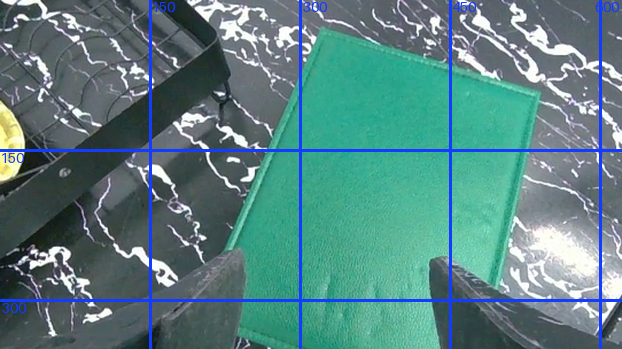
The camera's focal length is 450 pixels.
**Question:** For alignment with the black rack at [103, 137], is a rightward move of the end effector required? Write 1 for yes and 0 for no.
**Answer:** 0

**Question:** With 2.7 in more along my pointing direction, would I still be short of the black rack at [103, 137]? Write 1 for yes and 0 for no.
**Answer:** 1

